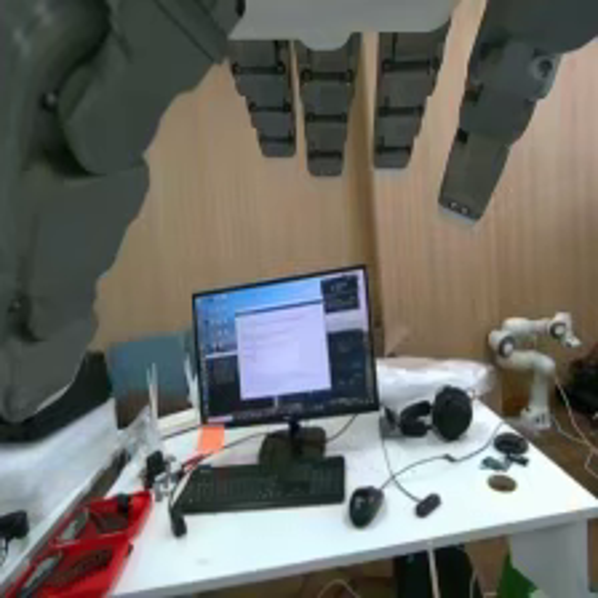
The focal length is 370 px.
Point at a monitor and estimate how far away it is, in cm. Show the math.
Position in the image: (303, 348)
Opposite edges: (198, 357), (371, 339)
Apparent size = √((371 − 198)² + (357 − 339)²) = 174 px
Physical size ≈ 52.7 cm
Depth = focal length × physical size / apparent size = 370 × 52.7 / 174 = 112.1 cm
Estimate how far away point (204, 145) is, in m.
2.716
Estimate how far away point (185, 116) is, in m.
2.700
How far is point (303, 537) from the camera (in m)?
0.788
